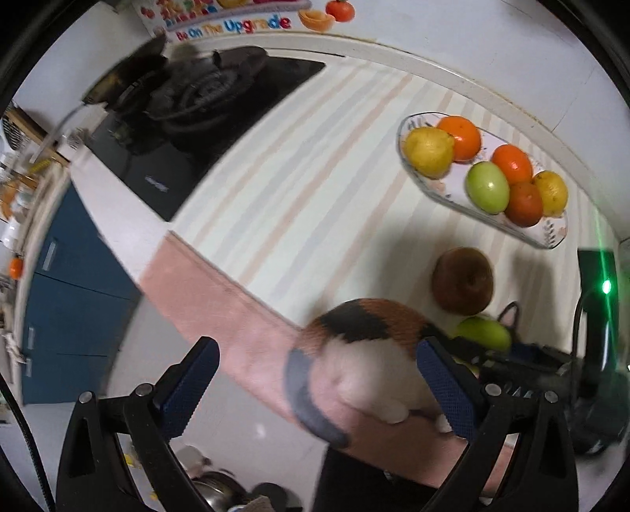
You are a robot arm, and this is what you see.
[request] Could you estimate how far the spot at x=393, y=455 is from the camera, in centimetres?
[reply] approximately 18.7 centimetres
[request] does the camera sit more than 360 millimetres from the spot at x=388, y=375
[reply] no
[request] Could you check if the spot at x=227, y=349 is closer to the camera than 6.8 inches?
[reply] no
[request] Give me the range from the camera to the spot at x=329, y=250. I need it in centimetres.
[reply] approximately 25.0 centimetres
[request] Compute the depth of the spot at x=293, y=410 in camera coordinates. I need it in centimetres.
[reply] approximately 21.2 centimetres
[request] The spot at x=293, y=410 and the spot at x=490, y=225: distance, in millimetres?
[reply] approximately 308 millimetres
